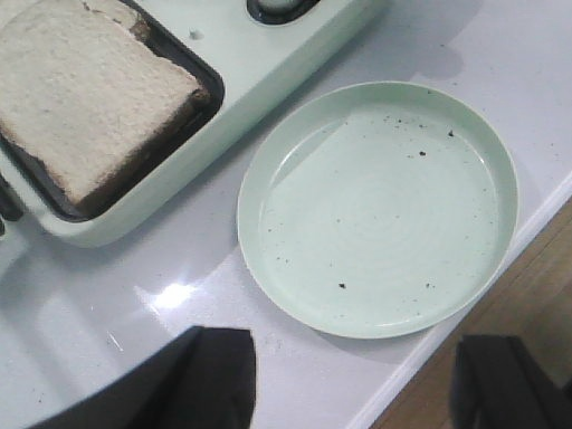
Could you tell me the width of the round pale green plate?
(a) 307 mm
(b) 182 mm
=> (b) 182 mm
Please tell me the depth of the round pale green plate as seen from the camera.
(a) 224 mm
(b) 375 mm
(c) 79 mm
(d) 133 mm
=> (b) 375 mm
